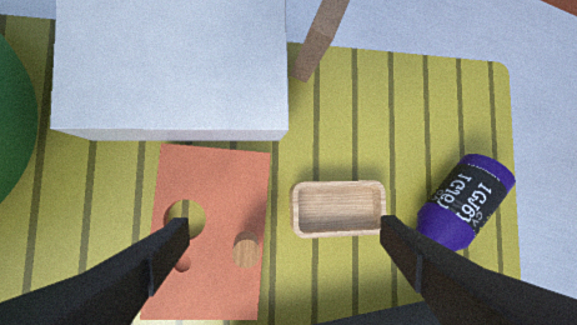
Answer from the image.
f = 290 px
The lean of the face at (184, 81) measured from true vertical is 90 deg.
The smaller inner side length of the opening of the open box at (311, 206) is 4.2 centimetres.
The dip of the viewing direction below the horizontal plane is 80 deg.
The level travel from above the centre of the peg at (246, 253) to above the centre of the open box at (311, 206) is 9.4 centimetres.
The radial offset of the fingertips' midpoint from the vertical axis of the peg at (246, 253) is 3.7 centimetres.
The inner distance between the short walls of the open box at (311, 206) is 8.2 centimetres.
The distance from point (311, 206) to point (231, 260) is 9.1 centimetres.
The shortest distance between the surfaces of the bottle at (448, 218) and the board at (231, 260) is 14.0 centimetres.
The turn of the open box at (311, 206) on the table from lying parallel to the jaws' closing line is 1 deg.
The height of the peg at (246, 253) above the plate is 4.3 centimetres.
